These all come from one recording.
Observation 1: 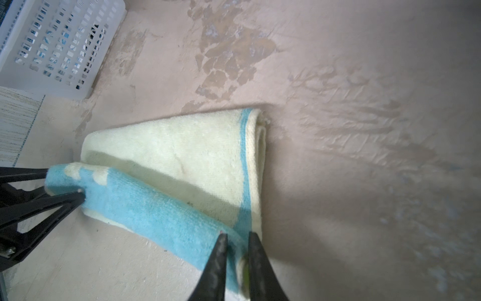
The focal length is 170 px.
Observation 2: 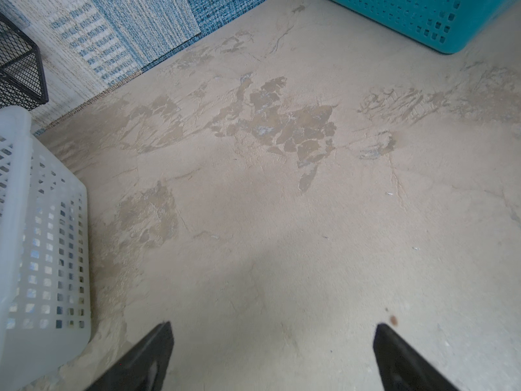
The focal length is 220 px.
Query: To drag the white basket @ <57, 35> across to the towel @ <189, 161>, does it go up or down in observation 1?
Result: down
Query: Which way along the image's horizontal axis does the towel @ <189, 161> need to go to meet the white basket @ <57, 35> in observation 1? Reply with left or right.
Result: left
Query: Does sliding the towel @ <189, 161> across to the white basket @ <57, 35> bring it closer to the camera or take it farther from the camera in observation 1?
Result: farther
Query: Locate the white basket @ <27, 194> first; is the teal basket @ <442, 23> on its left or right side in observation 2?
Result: right
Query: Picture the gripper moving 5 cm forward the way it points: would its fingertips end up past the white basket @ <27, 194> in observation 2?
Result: No.
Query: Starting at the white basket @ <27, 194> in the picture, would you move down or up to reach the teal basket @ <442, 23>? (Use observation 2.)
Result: up
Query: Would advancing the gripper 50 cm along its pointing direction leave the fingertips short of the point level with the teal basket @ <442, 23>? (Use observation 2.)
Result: No.
